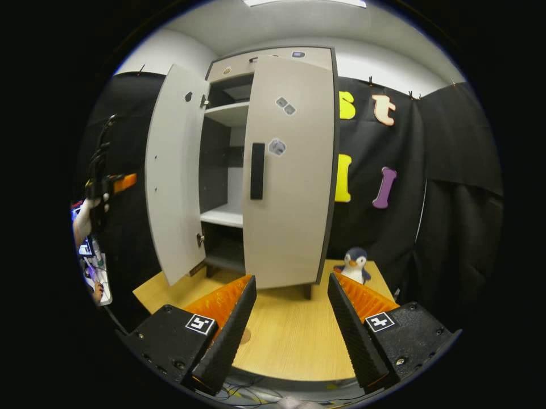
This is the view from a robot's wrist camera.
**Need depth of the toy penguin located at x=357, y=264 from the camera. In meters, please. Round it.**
0.58

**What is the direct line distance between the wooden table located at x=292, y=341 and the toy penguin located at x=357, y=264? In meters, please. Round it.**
0.42

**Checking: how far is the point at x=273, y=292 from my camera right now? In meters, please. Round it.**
0.62

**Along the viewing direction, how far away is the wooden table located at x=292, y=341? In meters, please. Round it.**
0.35

